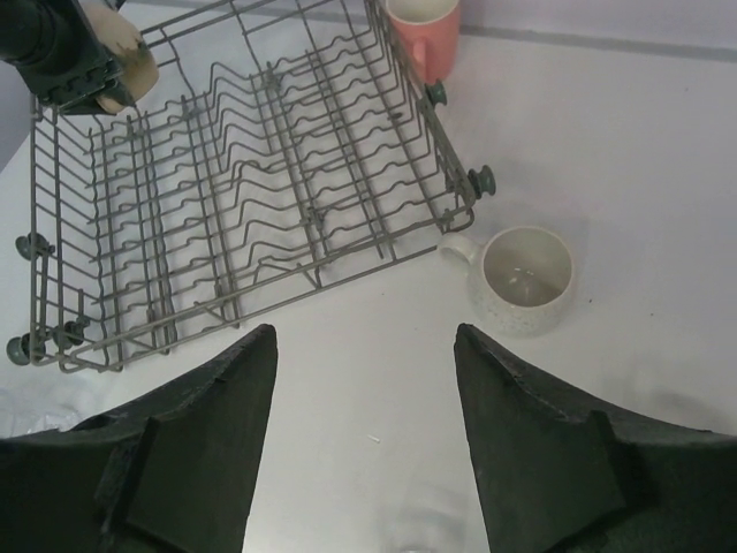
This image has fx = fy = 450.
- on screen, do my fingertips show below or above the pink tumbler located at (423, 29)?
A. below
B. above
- A.
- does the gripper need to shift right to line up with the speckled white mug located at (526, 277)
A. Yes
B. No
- A.
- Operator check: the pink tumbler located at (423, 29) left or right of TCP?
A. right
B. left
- A.
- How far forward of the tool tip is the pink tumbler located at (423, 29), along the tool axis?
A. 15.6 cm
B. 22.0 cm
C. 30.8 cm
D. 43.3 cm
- D.
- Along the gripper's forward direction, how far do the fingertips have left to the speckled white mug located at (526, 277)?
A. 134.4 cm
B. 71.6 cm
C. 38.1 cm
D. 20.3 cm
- D.
